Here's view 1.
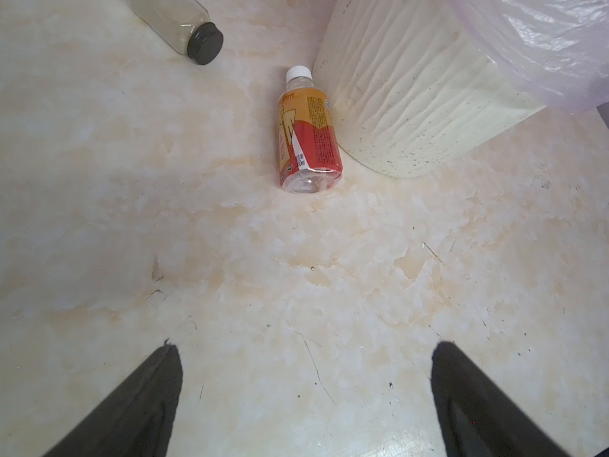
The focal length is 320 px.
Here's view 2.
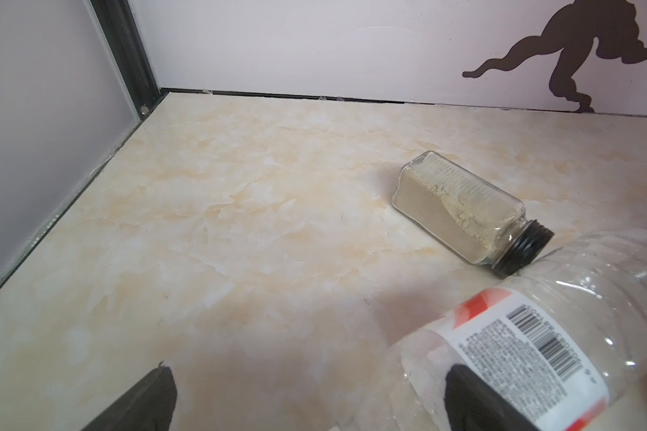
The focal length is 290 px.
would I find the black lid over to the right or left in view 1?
left

